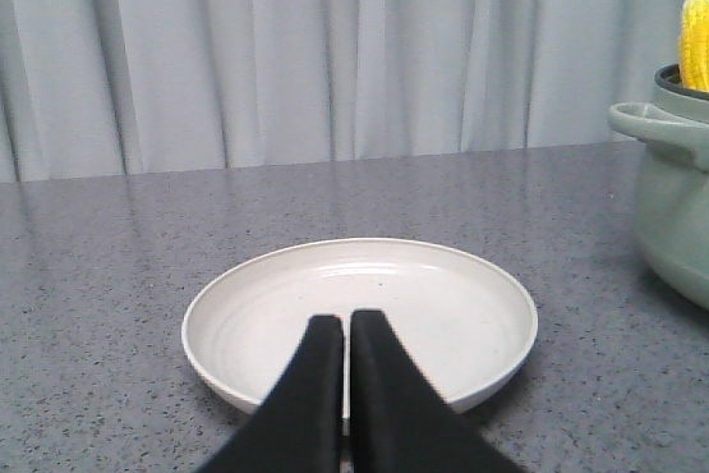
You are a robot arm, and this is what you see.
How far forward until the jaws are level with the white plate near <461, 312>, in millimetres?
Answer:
230 millimetres in the pointing direction.
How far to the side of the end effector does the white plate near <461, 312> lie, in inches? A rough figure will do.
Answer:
About 3 inches right, I think.
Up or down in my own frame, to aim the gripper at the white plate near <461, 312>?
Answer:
It's down.
